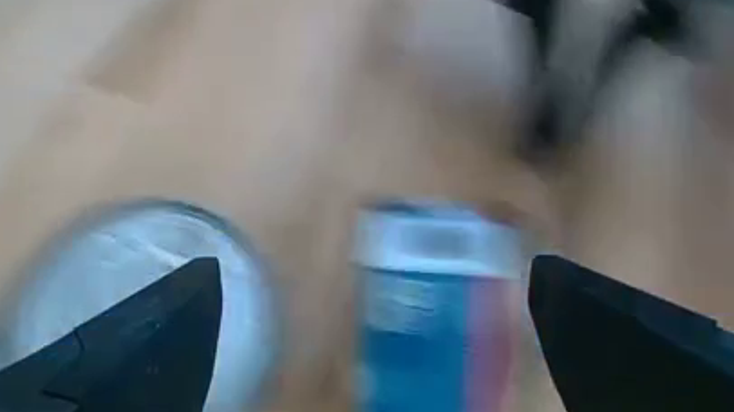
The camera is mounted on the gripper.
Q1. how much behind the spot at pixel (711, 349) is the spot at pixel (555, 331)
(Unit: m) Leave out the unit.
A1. 0.03

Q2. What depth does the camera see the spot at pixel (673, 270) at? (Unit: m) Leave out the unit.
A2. 0.24

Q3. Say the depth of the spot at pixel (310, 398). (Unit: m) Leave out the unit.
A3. 0.21

